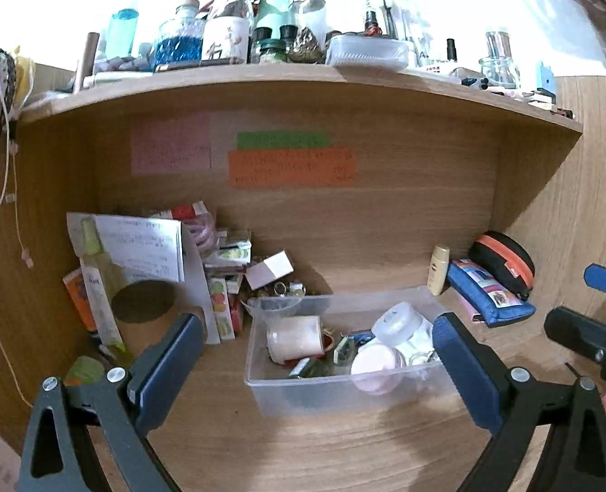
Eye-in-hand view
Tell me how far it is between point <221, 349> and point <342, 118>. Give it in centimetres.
41 cm

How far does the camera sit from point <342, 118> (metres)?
0.41 m

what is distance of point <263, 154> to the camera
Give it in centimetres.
42 cm

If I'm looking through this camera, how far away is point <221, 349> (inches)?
15 in

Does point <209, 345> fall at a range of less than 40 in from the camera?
yes

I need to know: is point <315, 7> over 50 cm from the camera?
no

